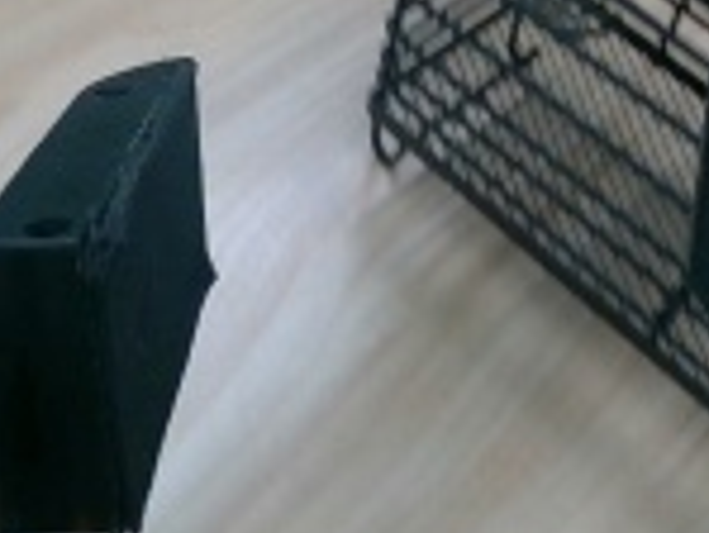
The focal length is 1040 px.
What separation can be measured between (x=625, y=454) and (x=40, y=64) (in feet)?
0.677

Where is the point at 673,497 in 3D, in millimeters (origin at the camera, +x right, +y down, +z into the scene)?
(81, 58, 266)

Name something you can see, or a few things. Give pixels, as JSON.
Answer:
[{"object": "basket", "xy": [620, 54]}]

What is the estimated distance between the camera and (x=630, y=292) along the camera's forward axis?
29.2 cm

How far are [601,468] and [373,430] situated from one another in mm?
59

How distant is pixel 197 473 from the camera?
0.259 metres

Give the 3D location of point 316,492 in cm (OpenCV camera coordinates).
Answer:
(-0.9, 5.5, 25.9)

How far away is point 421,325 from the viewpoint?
0.284 meters

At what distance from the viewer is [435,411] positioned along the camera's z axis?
10.72 inches

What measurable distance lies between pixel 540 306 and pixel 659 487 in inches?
2.25

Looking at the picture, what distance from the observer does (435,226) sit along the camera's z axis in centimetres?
30.1

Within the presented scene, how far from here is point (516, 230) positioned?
11.68 inches

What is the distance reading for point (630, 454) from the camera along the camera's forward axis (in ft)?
0.888

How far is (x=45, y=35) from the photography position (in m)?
0.324

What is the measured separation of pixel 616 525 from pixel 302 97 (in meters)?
0.155

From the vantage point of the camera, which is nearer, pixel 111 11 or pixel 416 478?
pixel 416 478
